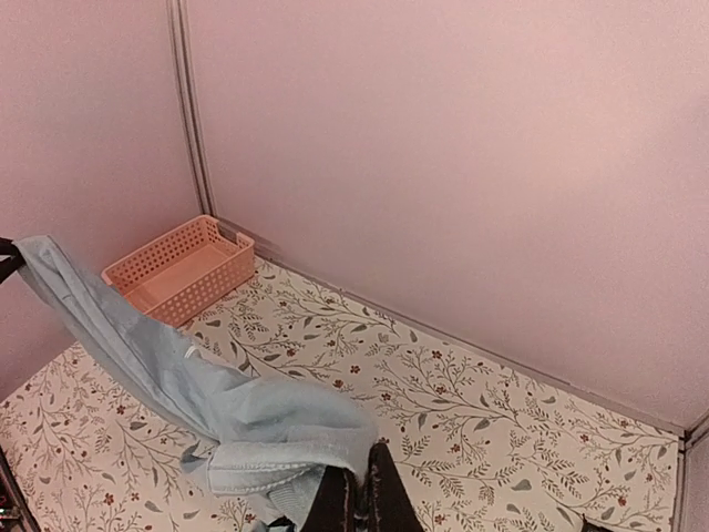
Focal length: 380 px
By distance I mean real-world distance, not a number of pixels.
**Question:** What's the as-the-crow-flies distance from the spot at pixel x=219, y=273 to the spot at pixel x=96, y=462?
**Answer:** 42.7 cm

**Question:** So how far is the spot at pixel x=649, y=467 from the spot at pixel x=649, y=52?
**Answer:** 60.4 cm

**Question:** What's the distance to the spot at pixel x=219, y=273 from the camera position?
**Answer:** 71.7 cm

